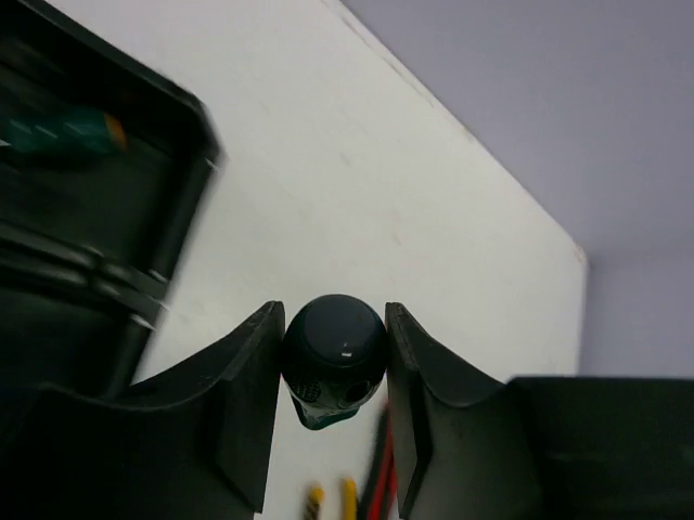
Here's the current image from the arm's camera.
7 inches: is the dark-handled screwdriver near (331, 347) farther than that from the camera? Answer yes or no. No
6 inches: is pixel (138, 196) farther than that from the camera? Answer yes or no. Yes
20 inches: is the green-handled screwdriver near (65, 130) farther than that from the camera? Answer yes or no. No
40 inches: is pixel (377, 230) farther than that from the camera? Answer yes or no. No
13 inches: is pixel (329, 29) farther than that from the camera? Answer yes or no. Yes
